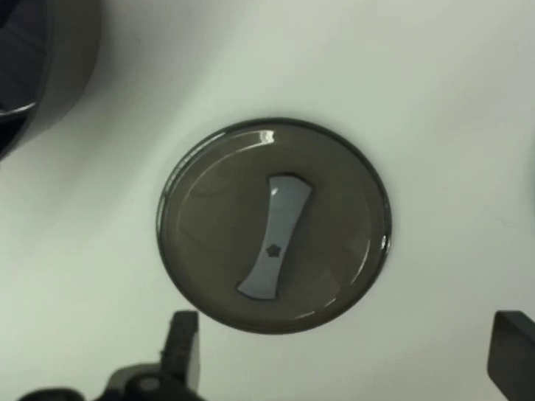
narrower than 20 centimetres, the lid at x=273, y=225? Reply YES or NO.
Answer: YES
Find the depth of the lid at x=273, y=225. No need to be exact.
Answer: 26 centimetres
